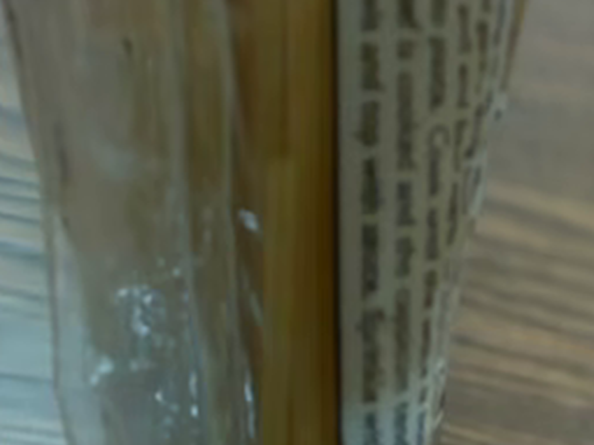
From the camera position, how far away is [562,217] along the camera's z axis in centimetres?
18.4

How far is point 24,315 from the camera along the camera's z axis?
0.582 ft

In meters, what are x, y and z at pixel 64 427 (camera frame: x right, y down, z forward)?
(-0.060, 0.053, 0.190)

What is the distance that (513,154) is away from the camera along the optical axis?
0.176m

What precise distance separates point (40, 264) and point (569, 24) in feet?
0.422

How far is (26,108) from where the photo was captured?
0.160 m

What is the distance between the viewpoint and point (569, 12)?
0.542 feet

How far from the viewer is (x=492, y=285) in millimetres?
189

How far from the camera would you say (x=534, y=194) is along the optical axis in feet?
0.592

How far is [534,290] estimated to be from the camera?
0.626ft

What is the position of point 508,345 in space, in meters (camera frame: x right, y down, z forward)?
(0.055, 0.033, 0.196)

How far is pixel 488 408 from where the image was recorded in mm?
203

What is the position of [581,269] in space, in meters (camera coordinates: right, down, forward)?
(0.071, 0.012, 0.190)
